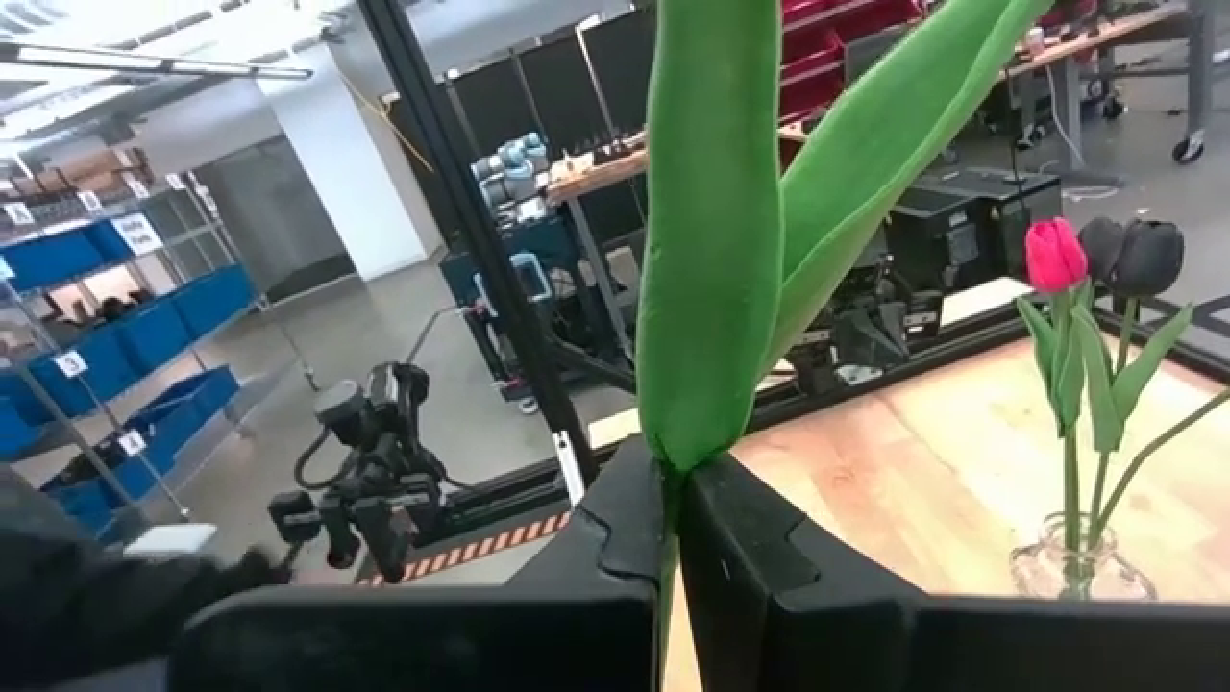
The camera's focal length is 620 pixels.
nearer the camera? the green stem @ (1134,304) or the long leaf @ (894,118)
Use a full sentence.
In the comparison between the green stem @ (1134,304) and the long leaf @ (894,118), the closer to the camera is the long leaf.
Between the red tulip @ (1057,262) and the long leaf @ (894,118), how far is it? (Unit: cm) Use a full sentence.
Taking depth into account, the long leaf @ (894,118) and the red tulip @ (1057,262) are 36.8 cm apart.
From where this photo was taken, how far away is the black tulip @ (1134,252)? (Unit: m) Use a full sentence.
The black tulip @ (1134,252) has a depth from the camera of 0.358 m.
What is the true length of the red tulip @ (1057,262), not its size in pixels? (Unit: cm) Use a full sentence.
The estimate for the length of the red tulip @ (1057,262) is 4.6 cm.
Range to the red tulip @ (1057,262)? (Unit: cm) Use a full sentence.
The distance from the camera to the red tulip @ (1057,262) is 39.6 cm.
